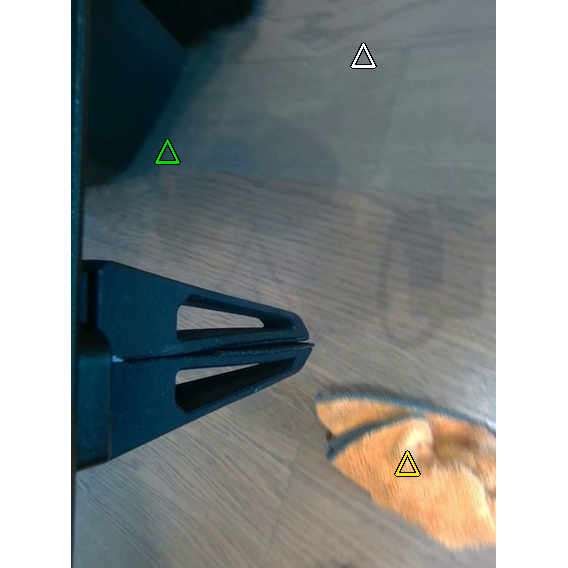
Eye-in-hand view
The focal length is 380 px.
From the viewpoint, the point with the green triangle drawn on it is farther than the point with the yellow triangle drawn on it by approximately 26cm.
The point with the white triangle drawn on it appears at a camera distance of 37cm.
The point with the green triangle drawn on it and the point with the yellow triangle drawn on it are 46cm apart.
